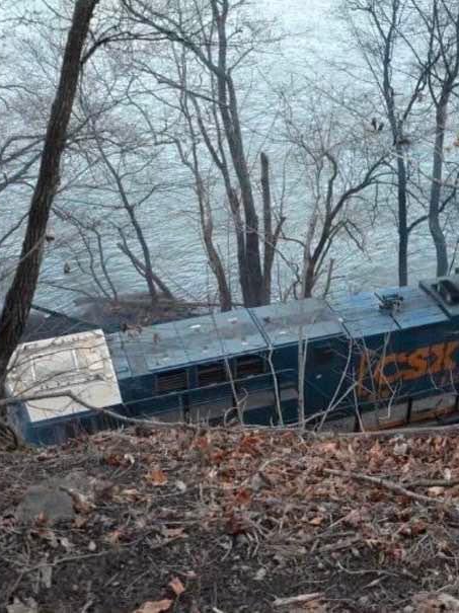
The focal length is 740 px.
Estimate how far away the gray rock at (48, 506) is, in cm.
430.5
